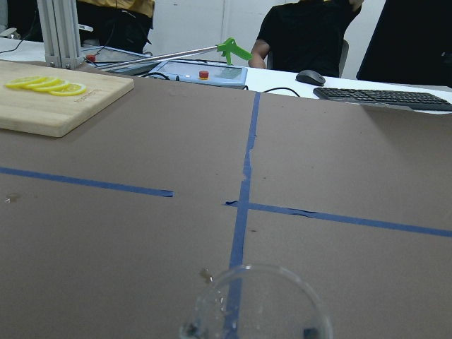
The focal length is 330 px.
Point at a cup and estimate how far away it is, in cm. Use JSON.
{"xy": [253, 301], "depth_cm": 22.4}
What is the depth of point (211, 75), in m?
1.022
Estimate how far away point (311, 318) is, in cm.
21.8
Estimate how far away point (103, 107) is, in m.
0.504
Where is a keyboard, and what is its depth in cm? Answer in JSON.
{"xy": [417, 100], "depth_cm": 104.5}
